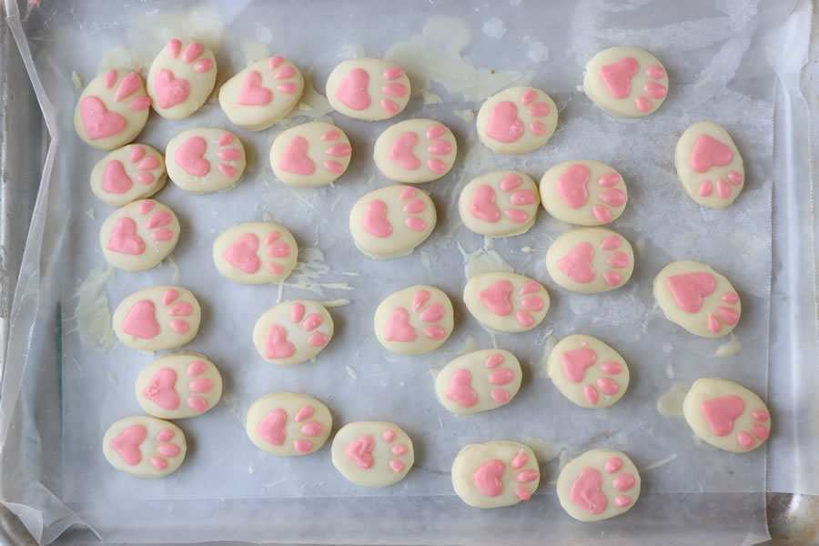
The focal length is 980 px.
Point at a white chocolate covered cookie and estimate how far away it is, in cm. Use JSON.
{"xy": [495, 474], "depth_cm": 47.1}
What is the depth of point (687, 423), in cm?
48.3
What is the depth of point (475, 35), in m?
0.494
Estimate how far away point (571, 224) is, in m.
0.490
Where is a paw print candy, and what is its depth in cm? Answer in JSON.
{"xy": [697, 298], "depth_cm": 47.6}
